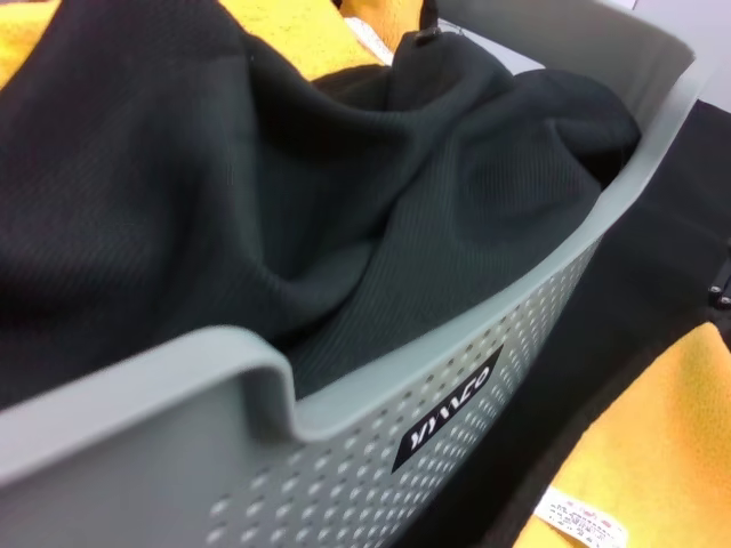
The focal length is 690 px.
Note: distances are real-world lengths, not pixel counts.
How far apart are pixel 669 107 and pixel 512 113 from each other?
6.9 cm

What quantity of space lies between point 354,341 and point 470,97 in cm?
9.0

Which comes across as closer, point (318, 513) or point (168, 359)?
point (168, 359)

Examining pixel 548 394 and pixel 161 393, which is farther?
pixel 548 394

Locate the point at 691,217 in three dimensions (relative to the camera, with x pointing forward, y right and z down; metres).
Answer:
(0.483, 0.229, -0.041)

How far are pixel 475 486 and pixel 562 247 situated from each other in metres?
0.14

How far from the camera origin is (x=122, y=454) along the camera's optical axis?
0.09 meters

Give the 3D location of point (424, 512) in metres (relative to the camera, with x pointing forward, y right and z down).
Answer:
(0.290, 0.028, 0.097)

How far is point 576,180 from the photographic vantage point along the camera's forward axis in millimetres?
200

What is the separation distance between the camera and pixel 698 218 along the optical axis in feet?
1.59

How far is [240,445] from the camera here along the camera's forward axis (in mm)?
121

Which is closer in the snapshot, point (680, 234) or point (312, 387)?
point (312, 387)

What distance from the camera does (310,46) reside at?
0.26 meters

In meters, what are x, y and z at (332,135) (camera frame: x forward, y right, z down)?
(0.171, -0.006, -0.035)

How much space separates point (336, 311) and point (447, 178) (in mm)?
52

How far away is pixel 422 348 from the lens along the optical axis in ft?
0.52

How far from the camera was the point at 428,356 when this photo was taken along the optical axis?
159mm

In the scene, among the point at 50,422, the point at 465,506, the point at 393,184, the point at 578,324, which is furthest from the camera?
the point at 578,324

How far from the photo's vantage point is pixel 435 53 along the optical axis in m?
0.22

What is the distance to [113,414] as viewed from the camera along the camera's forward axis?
0.09 meters

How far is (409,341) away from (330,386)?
24mm

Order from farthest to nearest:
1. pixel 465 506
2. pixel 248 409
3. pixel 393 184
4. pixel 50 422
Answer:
pixel 465 506 → pixel 393 184 → pixel 248 409 → pixel 50 422
